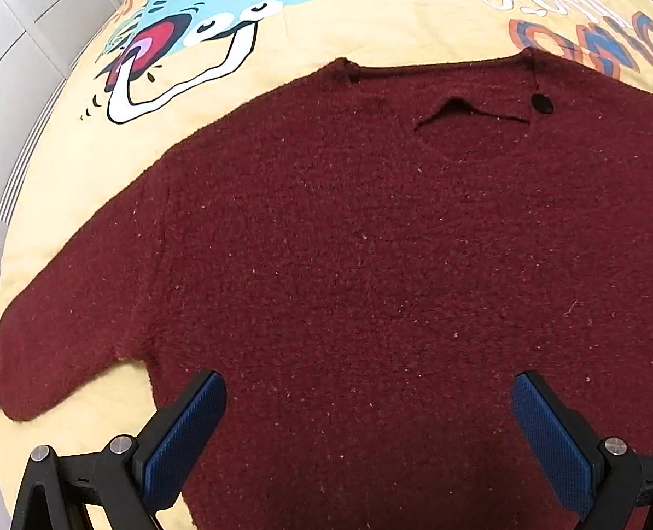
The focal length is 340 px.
* **pixel of the yellow bedspread:** (418,14)
* **the sweater at (397,288) camera distance:** 19 centimetres
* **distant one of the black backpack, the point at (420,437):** can't see any black backpack
